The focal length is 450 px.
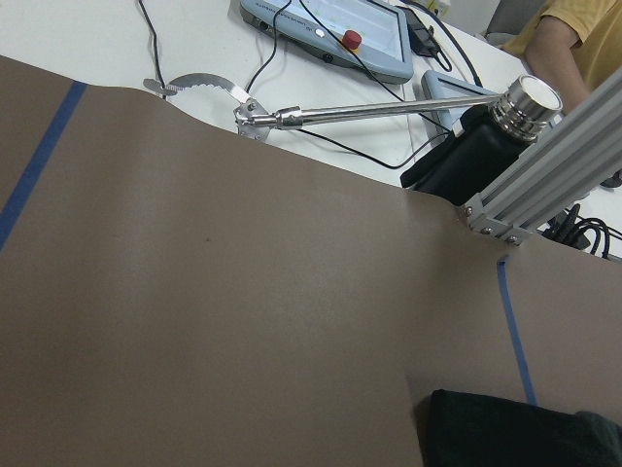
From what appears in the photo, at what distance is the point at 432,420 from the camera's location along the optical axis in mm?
316

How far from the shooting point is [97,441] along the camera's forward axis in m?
0.231

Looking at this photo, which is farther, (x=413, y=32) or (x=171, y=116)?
(x=413, y=32)

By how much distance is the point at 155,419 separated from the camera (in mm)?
248

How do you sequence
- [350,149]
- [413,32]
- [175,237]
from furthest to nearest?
[413,32] → [350,149] → [175,237]

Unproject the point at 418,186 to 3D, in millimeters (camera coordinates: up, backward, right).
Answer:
(55, -498, 118)

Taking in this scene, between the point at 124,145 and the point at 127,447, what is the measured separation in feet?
0.690

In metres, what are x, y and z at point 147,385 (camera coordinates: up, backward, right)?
(-0.085, -0.255, -0.093)

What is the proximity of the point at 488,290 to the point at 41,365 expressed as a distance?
1.165 ft

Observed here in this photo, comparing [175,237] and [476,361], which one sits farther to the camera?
[476,361]

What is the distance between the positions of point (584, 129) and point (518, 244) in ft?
0.487

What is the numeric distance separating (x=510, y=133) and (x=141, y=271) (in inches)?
13.48

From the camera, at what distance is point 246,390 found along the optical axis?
0.908 ft

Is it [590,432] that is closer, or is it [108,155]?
[108,155]

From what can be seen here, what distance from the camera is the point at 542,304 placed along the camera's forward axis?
1.442 feet

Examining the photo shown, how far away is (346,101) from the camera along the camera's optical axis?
68.1 centimetres

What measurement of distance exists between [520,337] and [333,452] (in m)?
0.216

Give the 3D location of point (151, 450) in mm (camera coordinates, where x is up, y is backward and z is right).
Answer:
(-114, -239, -85)

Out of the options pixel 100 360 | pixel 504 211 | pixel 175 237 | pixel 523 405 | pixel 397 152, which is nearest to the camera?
pixel 100 360

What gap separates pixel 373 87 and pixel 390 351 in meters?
0.515

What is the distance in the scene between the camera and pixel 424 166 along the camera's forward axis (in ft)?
1.579

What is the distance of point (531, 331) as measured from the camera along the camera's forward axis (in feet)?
1.348

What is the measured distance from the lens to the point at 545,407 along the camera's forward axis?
0.367 m
